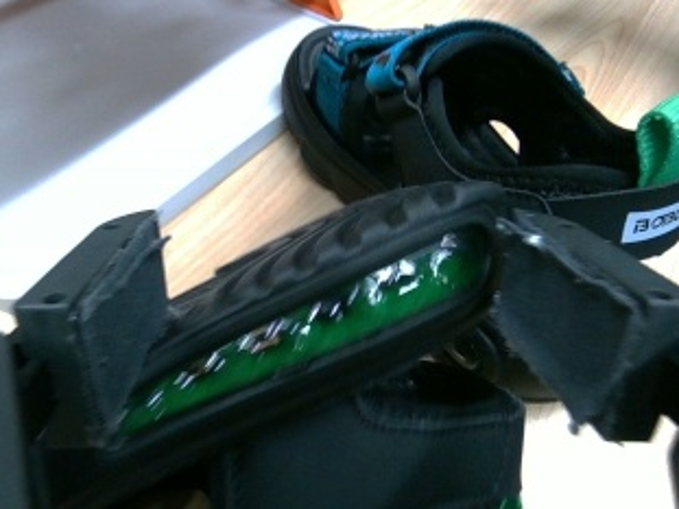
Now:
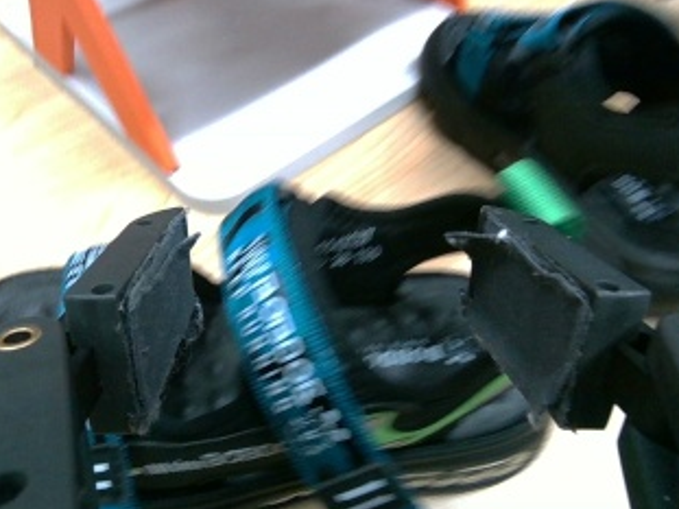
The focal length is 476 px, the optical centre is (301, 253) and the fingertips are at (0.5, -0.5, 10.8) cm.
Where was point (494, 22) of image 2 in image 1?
[346, 46]
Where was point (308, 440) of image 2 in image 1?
out of view
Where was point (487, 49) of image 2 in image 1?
[343, 78]
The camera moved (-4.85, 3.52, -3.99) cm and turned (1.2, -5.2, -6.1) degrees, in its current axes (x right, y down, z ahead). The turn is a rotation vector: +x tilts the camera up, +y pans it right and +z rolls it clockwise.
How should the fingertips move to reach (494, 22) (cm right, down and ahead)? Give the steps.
In image 1: (346, 46)
Lens distortion: small
With the camera's turn undone = (346, 46) rotated by (-1.2, 5.2, 6.1) degrees = (411, 63)
Shift in x = 411 - 494 = -83 px
Pixels from centre = 411 - 301 = 110 px
Depth = (focal length · move right - pixels from centre · move ahead) / shift = (476 · (-4.85) - 110 · (-3.99)) / (-83) = (-2308.6 - (-438.9)) / (-83) = -1869.7 / (-83) = 22.5 cm
Right of the camera = (x - centre x) · depth / focal length = (494 - 301) · 22.5 / 476 = 9.1 cm
Down from the camera = (y - centre y) · depth / focal length = (22 - 253) · 22.5 / 476 = -10.9 cm
Offset = (right, down, depth) - fingertips = (9.1, -10.9, 22.5) - (0.5, -0.5, 10.8) = (8.6, -10.4, 11.7) cm
Between the fingers? no
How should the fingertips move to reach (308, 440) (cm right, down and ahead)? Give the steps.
In image 1: out of view, so can't triangulate
Depth by eye ≈ 11.0 cm
Right of the camera = (x - centre x) · depth / focal length = (308 - 301) · 11.0 / 476 = 0.2 cm
Down from the camera = (y - centre y) · depth / focal length = (440 - 253) · 11.0 / 476 = 4.3 cm
Offset = (right, down, depth) - fingertips = (0.2, 4.3, 11.0) - (0.5, -0.5, 10.8) = (-0.3, 4.8, 0.2) cm
Between the fingers? no
